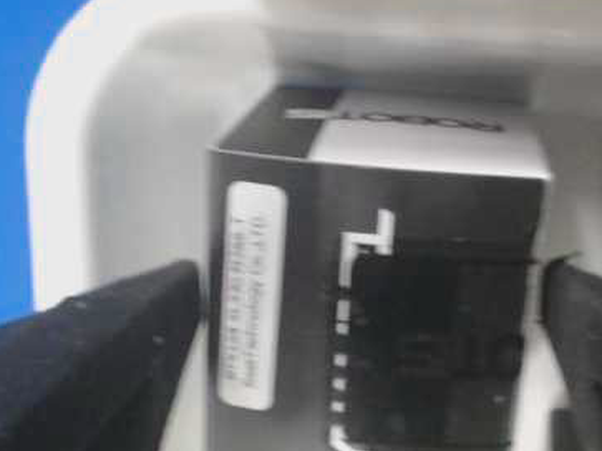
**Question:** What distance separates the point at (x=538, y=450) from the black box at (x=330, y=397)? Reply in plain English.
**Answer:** I'd say 68 mm.

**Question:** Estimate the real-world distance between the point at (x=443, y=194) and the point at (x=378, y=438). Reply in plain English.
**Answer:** 38 mm

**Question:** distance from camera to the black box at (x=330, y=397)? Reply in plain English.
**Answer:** I'd say 158 mm.

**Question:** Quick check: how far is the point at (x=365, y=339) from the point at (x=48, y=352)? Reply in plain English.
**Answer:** Best guess: 57 mm.

